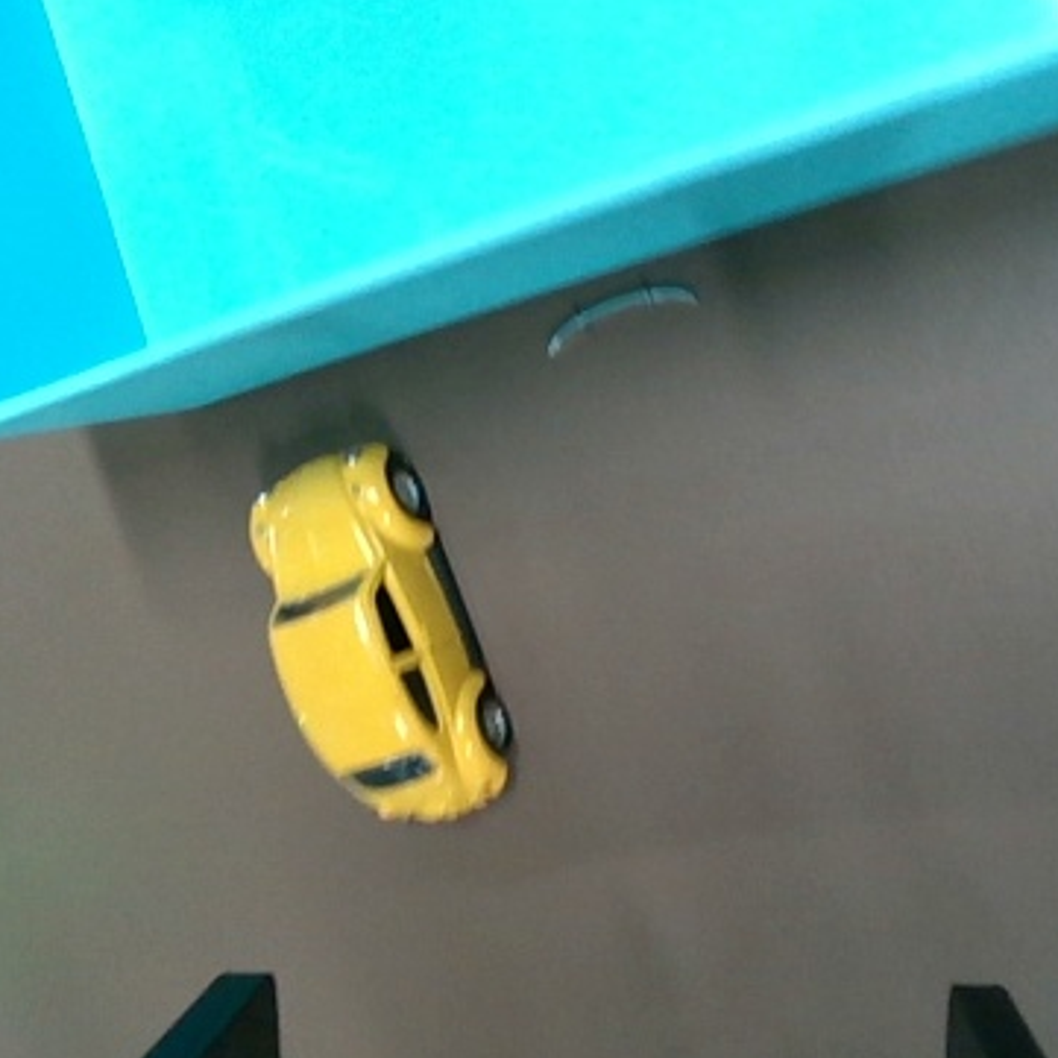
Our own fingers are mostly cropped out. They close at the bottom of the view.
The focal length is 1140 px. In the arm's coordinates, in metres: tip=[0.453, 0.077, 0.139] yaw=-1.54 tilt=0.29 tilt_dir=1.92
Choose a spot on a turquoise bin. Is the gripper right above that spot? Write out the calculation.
Turquoise bin: at (86, 162)
Going straight down, the gripper lands at: (797, 753)
Gap right in the image: about -0.206 m
Gap up in the image: about 0.164 m
Image right, in the arm's axes = (cos(yaw), sin(yaw)) = (cos(-1.54), sin(-1.54)) = (0.031, -1.000)
Image up, in the arm's axes = (-sin(yaw), cos(yaw)) = (1.000, 0.031)
Move = gap right * image right + gap up * image up = -0.206 * (0.031, -1.000) + 0.164 * (1.000, 0.031) = (0.158, 0.211) m
New position = tip + move = (0.453, 0.077) + (0.158, 0.211) = (0.611, 0.288) m
Distance to move = sqrt(0.158^2 + 0.211^2) = 0.264 m
Lined up (within 0.02 m)? 0.264 >= 0.02, so no
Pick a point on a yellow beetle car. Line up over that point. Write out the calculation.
Yellow beetle car: at (400, 713)
Going straight down, the gripper lands at: (797, 753)
Gap right in the image: about -0.100 m
Gap up in the image: about 0.013 m
Image right, in the arm's axes = (cos(yaw), sin(yaw)) = (cos(-1.54), sin(-1.54)) = (0.031, -1.000)
Image up, in the arm's axes = (-sin(yaw), cos(yaw)) = (1.000, 0.031)
Move = gap right * image right + gap up * image up = -0.100 * (0.031, -1.000) + 0.013 * (1.000, 0.031) = (0.010, 0.100) m
New position = tip + move = (0.453, 0.077) + (0.010, 0.100) = (0.463, 0.177) m
Distance to move = sqrt(0.010^2 + 0.100^2) = 0.100 m
Already lined up (within 0.02 m)? 0.100 >= 0.02, so no
